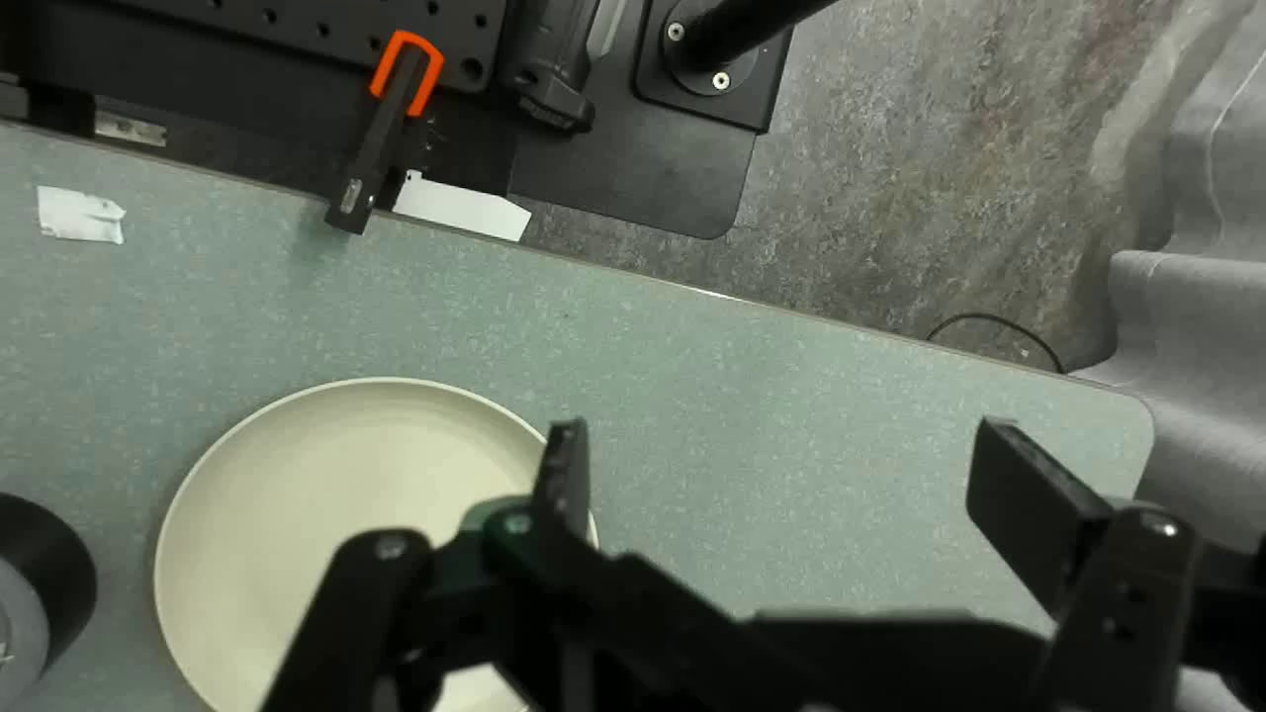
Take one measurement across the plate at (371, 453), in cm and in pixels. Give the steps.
Actual size: about 21.8 cm
Opposite edges: (163, 634), (465, 391)
Size in pixels = sqrt((465 - 163)^2 + (634 - 391)^2) = 388 px
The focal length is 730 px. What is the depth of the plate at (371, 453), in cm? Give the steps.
Depth = focal length * actual size / size in pixels = 730 * 21.8 / 388 = 41.0 cm
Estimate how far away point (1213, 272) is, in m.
1.01
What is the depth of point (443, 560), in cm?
11.4
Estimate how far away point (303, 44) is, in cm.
35.9
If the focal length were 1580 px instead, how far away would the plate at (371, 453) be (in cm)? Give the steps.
Depth = focal length * actual size / size in pixels = 1580 * 21.8 / 388 = 88.8 cm
